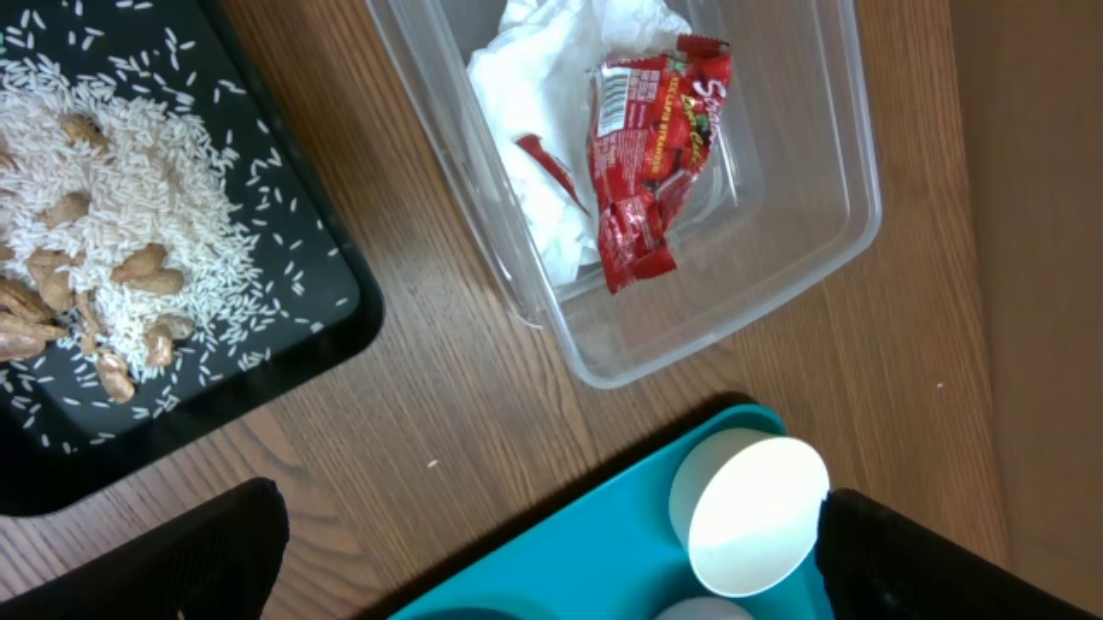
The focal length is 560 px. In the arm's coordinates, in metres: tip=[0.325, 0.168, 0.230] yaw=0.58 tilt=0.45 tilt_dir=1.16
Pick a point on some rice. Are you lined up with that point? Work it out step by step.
Rice: pixel (162, 205)
Spot straight below the gripper: (392, 286)
Offset right in the picture ≈ -0.102 m
Offset up in the picture ≈ 0.045 m
Picture right, in the arm's axes = (cos(yaw), sin(yaw)) = (cos(0.58), sin(0.58)) = (0.836, 0.548)
Picture up, in the arm's axes = (-sin(yaw), cos(yaw)) = (-0.548, 0.836)
Move = offset right × picture right + offset up × picture up = -0.102 × (0.836, 0.548) + 0.045 × (-0.548, 0.836) = (-0.110, -0.018) m
Target = tip + move = (0.325, 0.168) + (-0.110, -0.018) = (0.215, 0.150) m
Length of the move = √((-0.110)² + (-0.018)²) = 0.111 m
Lined up (within 0.02 m)? 0.111 ≥ 0.02, so no
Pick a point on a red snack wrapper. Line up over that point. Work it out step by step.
Red snack wrapper: pixel (660, 93)
Spot straight below the gripper: (392, 286)
Offset right in the picture ≈ 0.124 m
Offset up in the picture ≈ 0.099 m
Picture right, in the arm's axes = (cos(yaw), sin(yaw)) = (cos(0.58), sin(0.58)) = (0.836, 0.548)
Picture up, in the arm's axes = (-sin(yaw), cos(yaw)) = (-0.548, 0.836)
Move = offset right × picture right + offset up × picture up = 0.124 × (0.836, 0.548) + 0.099 × (-0.548, 0.836) = (0.049, 0.151) m
Target = tip + move = (0.325, 0.168) + (0.049, 0.151) = (0.374, 0.319) m
Length of the move = √(0.049² + 0.151²) = 0.159 m
Already lined up (within 0.02 m)? 0.159 ≥ 0.02, so no
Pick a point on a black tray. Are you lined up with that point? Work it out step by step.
Black tray: pixel (52, 476)
Spot straight below the gripper: (392, 286)
Offset right in the picture ≈ -0.164 m
Offset up in the picture ≈ -0.083 m
Picture right, in the arm's axes = (cos(yaw), sin(yaw)) = (cos(0.58), sin(0.58)) = (0.836, 0.548)
Picture up, in the arm's axes = (-sin(yaw), cos(yaw)) = (-0.548, 0.836)
Move = offset right × picture right + offset up × picture up = -0.164 × (0.836, 0.548) + (-0.083) × (-0.548, 0.836) = (-0.092, -0.159) m
Target = tip + move = (0.325, 0.168) + (-0.092, -0.159) = (0.233, 0.009) m
Length of the move = √((-0.092)² + (-0.159)²) = 0.184 m
Lined up (within 0.02 m)? 0.184 ≥ 0.02, so no
